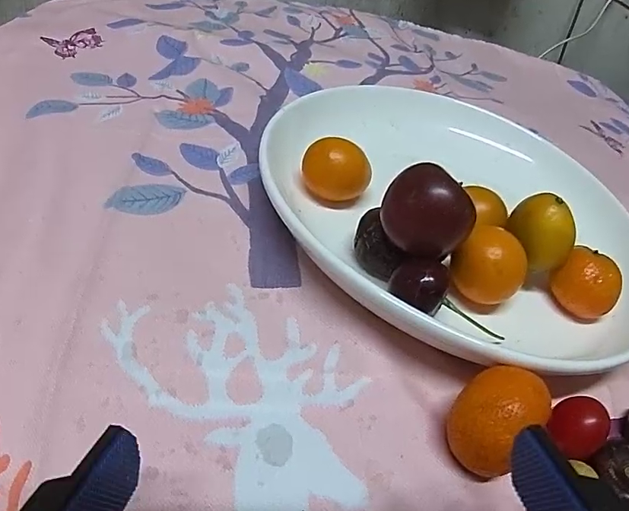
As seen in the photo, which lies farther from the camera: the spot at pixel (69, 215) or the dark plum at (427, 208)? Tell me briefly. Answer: The spot at pixel (69, 215) is the farther one.
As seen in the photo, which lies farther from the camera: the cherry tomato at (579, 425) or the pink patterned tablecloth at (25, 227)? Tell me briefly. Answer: The pink patterned tablecloth is the farther one.
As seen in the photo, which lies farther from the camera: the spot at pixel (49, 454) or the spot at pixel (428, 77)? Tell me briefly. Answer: The spot at pixel (428, 77) is the farther one.
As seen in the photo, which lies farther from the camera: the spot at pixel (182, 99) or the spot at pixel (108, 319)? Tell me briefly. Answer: The spot at pixel (182, 99) is the farther one.
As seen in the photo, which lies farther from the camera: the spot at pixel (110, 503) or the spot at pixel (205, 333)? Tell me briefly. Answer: The spot at pixel (205, 333) is the farther one.
